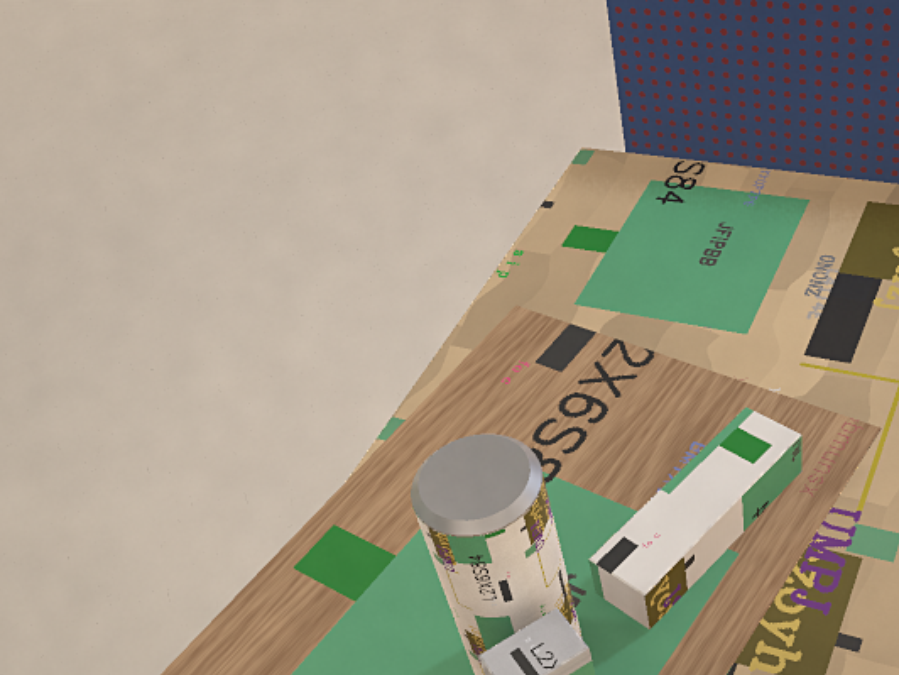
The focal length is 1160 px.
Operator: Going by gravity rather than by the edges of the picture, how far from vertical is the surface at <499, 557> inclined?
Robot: roughly 0 deg
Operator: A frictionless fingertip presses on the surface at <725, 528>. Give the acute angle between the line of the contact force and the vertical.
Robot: roughly 90 deg
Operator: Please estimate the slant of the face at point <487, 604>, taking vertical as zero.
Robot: roughly 0 deg
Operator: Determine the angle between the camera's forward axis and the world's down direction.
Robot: roughly 50 deg
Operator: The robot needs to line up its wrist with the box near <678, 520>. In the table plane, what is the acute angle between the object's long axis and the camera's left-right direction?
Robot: roughly 43 deg
